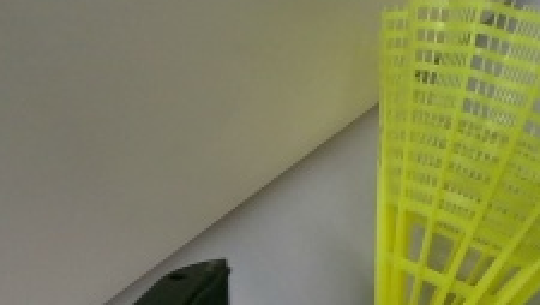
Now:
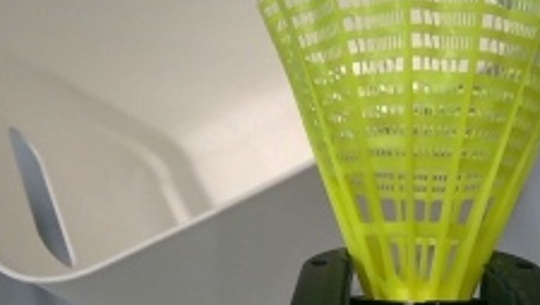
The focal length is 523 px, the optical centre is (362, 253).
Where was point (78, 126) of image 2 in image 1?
out of view
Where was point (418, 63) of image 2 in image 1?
moved
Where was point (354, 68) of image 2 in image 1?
moved
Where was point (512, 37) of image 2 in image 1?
moved
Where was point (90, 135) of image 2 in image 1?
out of view
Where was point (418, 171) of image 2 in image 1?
moved
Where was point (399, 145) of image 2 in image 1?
moved
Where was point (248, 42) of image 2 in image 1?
out of view
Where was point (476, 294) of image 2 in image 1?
on the gripper
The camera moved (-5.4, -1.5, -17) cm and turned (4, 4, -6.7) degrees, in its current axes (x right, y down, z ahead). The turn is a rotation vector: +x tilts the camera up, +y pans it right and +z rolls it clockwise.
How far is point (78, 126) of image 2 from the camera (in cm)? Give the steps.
In image 1: out of view, so can't triangulate
Depth ≈ 30.4 cm
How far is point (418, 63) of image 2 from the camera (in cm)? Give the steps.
In image 1: it moved, so can't triangulate
Depth ≈ 8.1 cm
